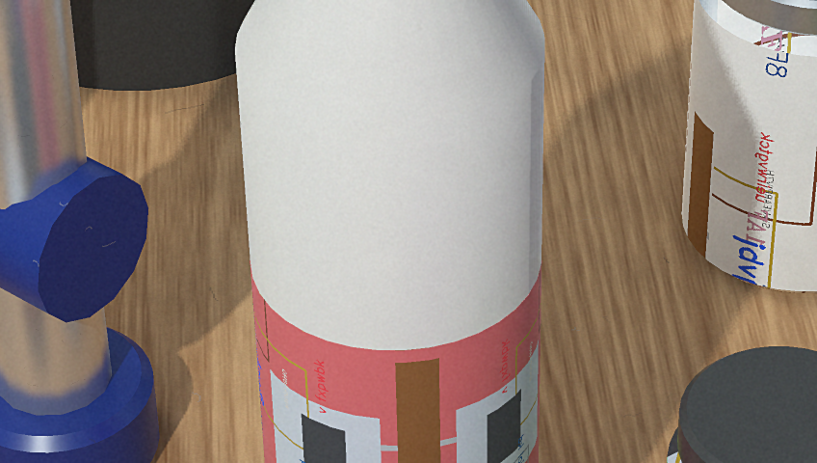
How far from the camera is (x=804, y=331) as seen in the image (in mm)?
1004

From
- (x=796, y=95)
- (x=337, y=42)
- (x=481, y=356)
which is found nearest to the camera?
(x=337, y=42)

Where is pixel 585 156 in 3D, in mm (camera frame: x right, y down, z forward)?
(73, -31, 1092)

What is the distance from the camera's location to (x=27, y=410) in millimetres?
924

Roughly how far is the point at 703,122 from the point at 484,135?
0.932ft

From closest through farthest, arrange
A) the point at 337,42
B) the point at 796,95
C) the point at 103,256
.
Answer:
1. the point at 337,42
2. the point at 103,256
3. the point at 796,95

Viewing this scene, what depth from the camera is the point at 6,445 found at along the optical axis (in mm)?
917

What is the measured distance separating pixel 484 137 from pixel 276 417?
132 mm

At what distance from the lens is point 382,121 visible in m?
0.71

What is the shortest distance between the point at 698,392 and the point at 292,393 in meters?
0.12

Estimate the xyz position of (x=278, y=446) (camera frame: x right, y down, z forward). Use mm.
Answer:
(-40, 66, 816)

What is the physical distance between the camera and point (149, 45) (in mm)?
1120

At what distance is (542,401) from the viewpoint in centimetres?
97.6

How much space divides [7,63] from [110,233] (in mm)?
80

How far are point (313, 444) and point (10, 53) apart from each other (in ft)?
0.51

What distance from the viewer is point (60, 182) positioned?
86.5cm

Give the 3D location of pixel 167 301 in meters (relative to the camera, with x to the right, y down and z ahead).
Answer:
(-0.094, 0.027, 1.025)

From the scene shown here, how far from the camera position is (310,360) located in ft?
2.55

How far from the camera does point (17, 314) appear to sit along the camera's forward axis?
89.6 centimetres

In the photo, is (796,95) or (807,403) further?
(796,95)

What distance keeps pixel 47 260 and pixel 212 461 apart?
127 millimetres

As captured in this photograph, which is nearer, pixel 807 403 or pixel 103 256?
pixel 807 403

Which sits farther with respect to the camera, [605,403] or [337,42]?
[605,403]
